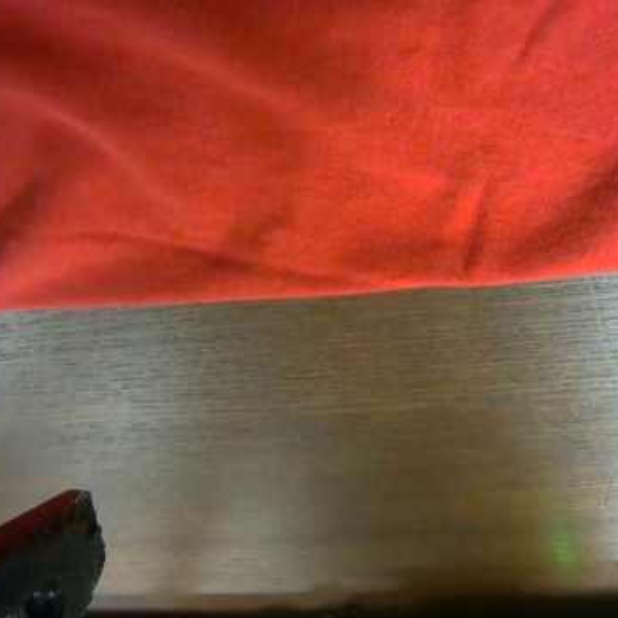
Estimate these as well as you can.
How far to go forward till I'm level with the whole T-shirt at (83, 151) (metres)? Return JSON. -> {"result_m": 0.105}
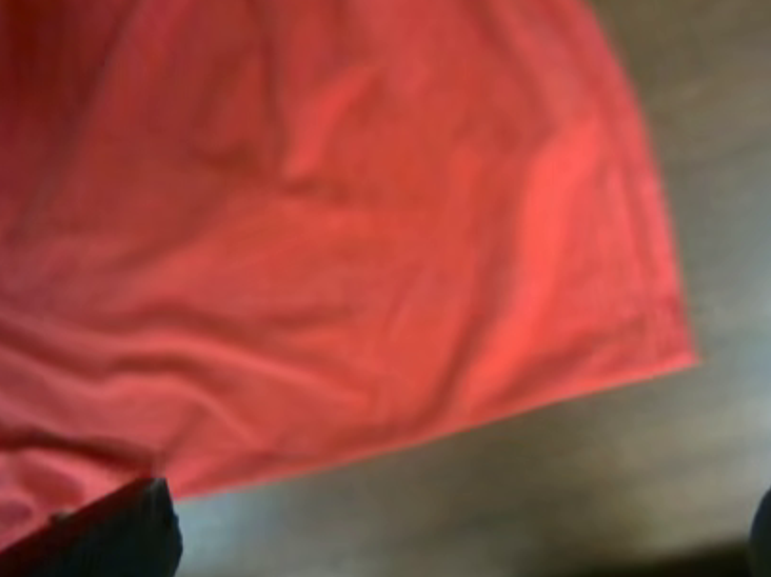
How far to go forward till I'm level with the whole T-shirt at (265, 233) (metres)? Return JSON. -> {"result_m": 0.250}
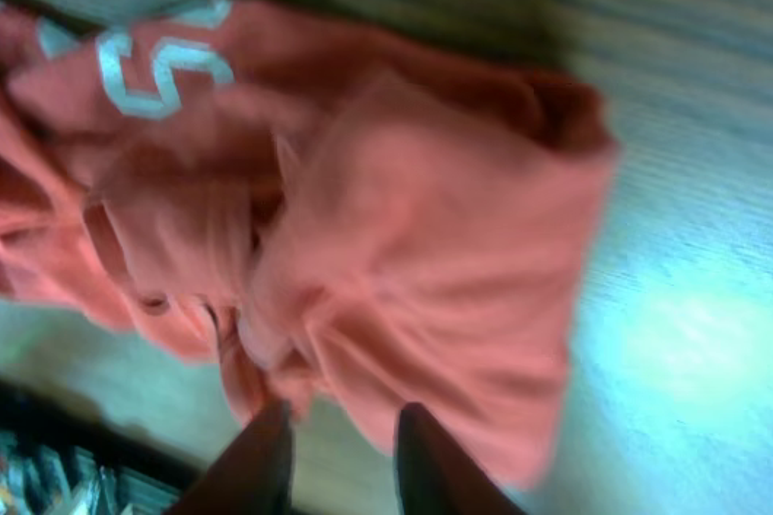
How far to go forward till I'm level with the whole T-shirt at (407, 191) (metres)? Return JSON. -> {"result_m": 0.052}
